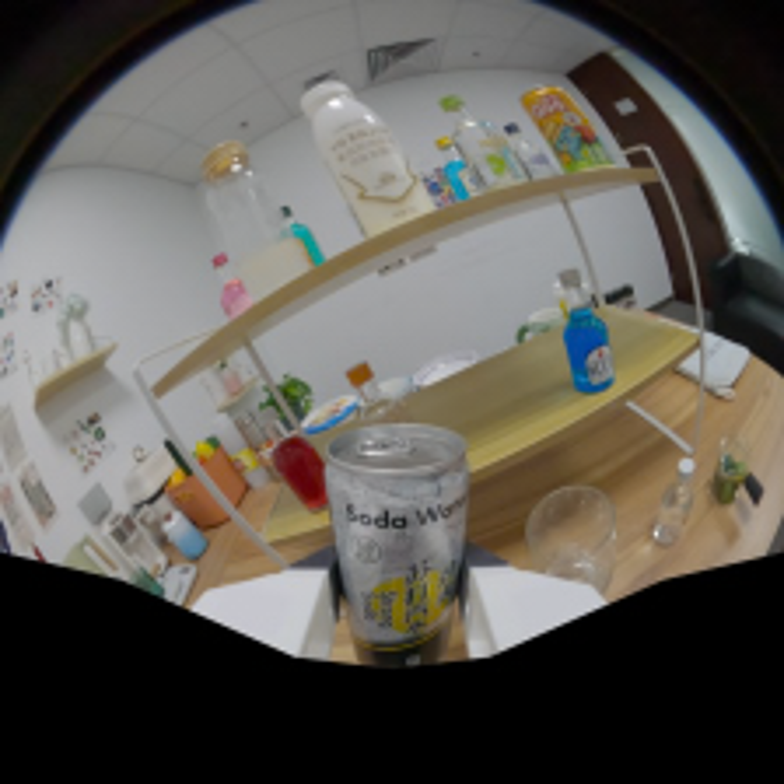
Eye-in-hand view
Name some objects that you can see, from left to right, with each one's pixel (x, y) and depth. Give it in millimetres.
orange box: [190, 495]; 584 mm
pink bottle: [236, 299]; 283 mm
glass jar: [246, 225]; 163 mm
red bottle: [299, 463]; 235 mm
blue bottle: [313, 250]; 273 mm
white bottle: [365, 159]; 147 mm
small clear bottle: [376, 404]; 220 mm
blue bottle: [456, 176]; 239 mm
small clear bottle: [481, 145]; 147 mm
small clear bottle: [537, 166]; 222 mm
clear drinking glass: [572, 533]; 195 mm
blue bottle: [586, 341]; 195 mm

